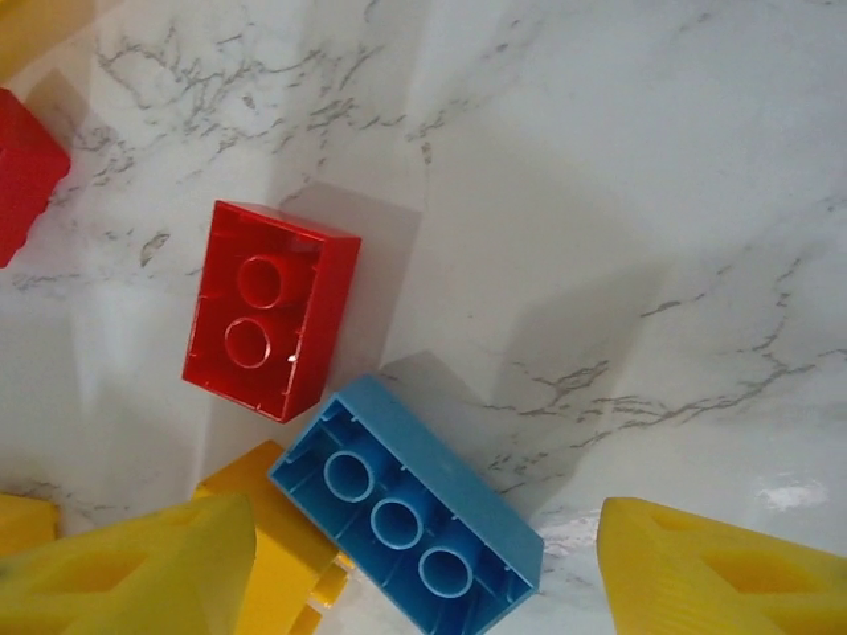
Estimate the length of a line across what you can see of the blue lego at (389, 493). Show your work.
True size ≈ 6.3 cm
Opposite edges: (315, 419), (508, 611)
Size in pixels = √((508 − 315)² + (611 − 419)²) = 272 px
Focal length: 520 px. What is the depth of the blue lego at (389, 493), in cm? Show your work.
Depth = focal length × true size / size in pixels = 520 × 6.3 / 272 = 12.0 cm
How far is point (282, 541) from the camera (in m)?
0.126
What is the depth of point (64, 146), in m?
0.165
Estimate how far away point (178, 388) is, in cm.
16.5
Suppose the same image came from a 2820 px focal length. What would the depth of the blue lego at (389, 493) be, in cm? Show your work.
Depth = focal length × true size / size in pixels = 2820 × 6.3 / 272 = 65.3 cm
